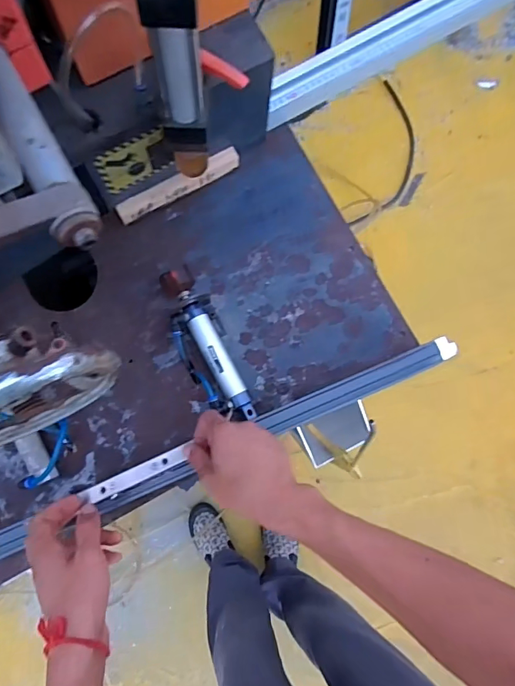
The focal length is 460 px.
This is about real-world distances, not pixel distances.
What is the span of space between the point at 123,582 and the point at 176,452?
0.998 meters

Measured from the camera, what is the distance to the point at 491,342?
1.529m

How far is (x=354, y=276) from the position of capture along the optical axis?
0.661 metres

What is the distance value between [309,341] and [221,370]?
5.25 inches

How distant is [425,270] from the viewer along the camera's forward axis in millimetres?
1579

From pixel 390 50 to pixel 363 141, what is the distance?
1012mm

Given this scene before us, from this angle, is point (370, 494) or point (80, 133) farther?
point (370, 494)

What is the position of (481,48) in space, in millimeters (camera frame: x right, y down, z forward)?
(751, -982, 1721)

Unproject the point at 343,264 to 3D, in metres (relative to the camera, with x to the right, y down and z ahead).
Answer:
(0.118, -0.106, 0.665)

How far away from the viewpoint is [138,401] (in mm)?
614

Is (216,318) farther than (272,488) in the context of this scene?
Yes

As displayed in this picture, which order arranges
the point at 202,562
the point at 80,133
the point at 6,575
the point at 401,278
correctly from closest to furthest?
the point at 80,133 → the point at 6,575 → the point at 202,562 → the point at 401,278

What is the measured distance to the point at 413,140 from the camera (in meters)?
1.636

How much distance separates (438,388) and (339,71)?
1064 millimetres

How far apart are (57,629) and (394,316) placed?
54.2 cm

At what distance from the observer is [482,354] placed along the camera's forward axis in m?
1.529

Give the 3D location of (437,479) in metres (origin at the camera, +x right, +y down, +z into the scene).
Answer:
(0.583, 0.447, 1.484)

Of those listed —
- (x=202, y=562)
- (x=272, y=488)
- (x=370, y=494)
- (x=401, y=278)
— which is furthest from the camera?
(x=401, y=278)

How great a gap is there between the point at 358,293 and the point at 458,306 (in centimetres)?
100.0

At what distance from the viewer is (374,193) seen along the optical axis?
5.449ft

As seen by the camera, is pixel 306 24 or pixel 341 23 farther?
pixel 306 24

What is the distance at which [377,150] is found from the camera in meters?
1.668

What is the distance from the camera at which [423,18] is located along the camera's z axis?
0.716 metres
